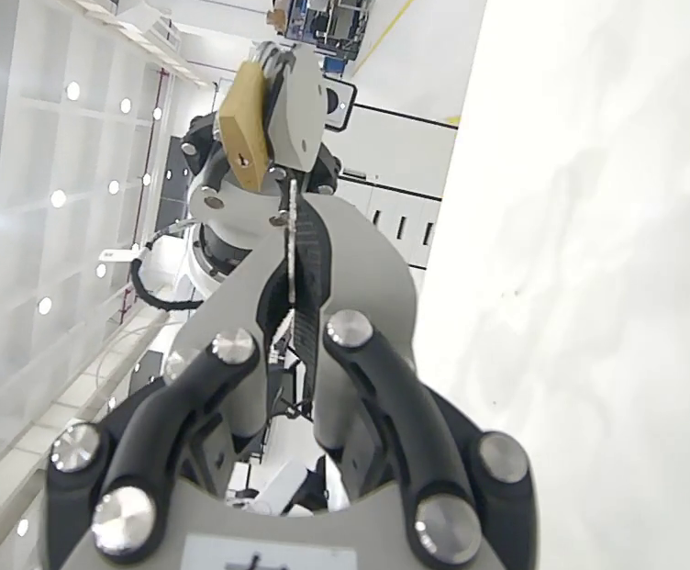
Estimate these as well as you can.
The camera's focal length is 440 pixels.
[request] Please report the distance between the lens and the padlock at (x=245, y=126). [m] Return JSON.
[reply] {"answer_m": 0.166}
[request] Checking: how far is pixel (x=609, y=3) from my camera right now, in m? Return JSON.
[reply] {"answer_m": 0.326}
[request] What depth would a depth sensor at the camera report for pixel (x=261, y=167), in m? Return JSON.
[reply] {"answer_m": 0.182}
[request] Between pixel (x=609, y=3) and the padlock at (x=245, y=126), what's the distance, in m? Return JSON.
[reply] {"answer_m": 0.324}
[request] Along the viewing direction, how far away is pixel (x=424, y=148), in m? Return JSON.
[reply] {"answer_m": 2.048}
[request] Range to pixel (x=609, y=349), in m? Return JSON.
[reply] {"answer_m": 0.305}
